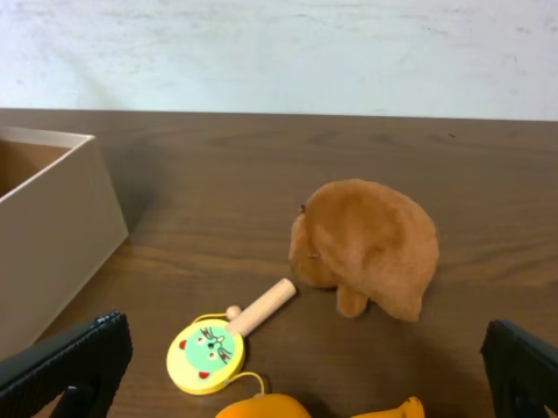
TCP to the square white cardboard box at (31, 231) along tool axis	14.4 cm
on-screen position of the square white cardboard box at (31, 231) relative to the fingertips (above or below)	above
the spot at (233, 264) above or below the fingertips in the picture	above
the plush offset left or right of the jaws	right 3.9 cm
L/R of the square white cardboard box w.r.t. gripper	left
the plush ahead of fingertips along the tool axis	14.2 cm
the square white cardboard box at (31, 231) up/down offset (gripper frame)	down 4.5 cm
